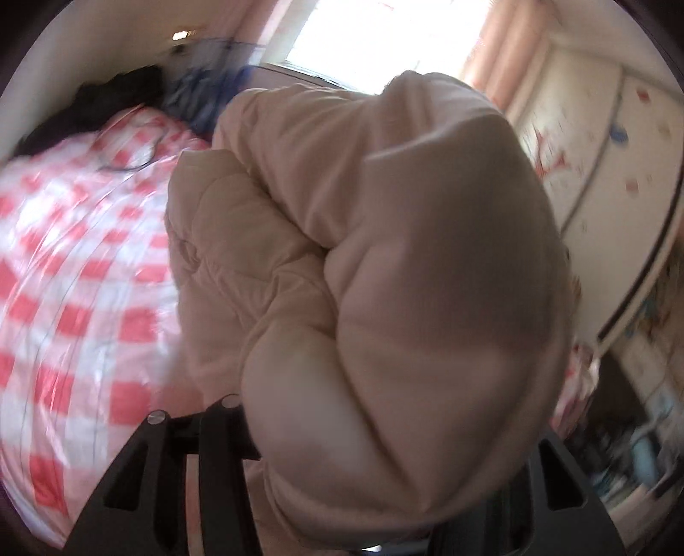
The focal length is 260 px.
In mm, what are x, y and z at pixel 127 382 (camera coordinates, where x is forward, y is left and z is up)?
(178, 208, -93)

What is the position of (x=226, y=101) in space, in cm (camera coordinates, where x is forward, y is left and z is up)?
(80.6, 47.8, 75.7)

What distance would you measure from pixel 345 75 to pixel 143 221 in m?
1.321

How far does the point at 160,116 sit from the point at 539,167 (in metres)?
2.022

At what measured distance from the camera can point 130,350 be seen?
20.5 centimetres

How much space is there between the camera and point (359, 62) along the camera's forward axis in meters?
1.068

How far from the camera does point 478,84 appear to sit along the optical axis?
98.2 centimetres

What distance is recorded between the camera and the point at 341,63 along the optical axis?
3.458ft

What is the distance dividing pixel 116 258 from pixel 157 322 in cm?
15.3

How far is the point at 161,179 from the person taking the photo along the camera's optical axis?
0.574 m

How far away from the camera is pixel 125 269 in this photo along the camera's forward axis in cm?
27.9

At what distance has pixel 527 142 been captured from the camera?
126.2 centimetres

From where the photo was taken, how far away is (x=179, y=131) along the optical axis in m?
0.693

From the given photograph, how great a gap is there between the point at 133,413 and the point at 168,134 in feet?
2.991

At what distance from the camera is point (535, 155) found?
1227 mm

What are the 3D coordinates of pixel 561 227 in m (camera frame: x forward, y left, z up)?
(1.119, -1.278, 0.343)

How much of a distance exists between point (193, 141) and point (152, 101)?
1.019 ft
